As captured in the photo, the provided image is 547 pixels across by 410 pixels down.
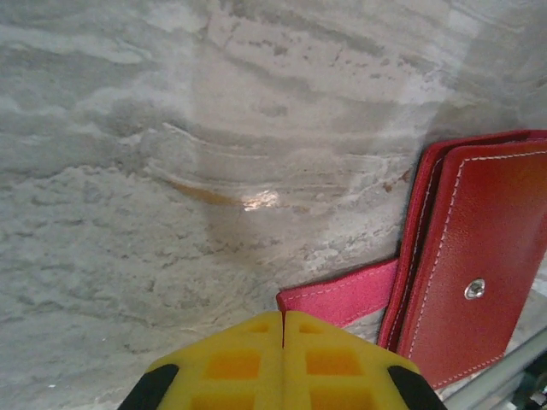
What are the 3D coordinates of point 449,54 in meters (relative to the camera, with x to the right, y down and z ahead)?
(0.048, -0.042, 0.093)

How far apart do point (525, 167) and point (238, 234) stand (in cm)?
9.6

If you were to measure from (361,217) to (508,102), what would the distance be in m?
0.069

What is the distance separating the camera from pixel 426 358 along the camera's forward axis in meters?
0.133

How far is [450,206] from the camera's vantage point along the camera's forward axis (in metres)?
0.101

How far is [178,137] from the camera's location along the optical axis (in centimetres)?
6.7

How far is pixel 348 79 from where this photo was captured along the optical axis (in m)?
0.080

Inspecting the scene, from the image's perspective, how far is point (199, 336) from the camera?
0.091 meters

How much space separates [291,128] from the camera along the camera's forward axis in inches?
3.09

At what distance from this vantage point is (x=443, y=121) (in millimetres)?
103

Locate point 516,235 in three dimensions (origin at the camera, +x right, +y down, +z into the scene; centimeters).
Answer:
(8.8, 1.1, 12.2)

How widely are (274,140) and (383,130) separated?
34 mm

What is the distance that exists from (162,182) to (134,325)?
36 millimetres

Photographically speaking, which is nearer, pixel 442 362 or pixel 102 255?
pixel 102 255

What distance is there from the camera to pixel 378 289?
4.63 inches

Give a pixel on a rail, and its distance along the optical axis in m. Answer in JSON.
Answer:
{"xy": [500, 376], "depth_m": 0.264}

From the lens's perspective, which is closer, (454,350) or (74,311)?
(74,311)

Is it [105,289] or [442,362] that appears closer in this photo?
[105,289]
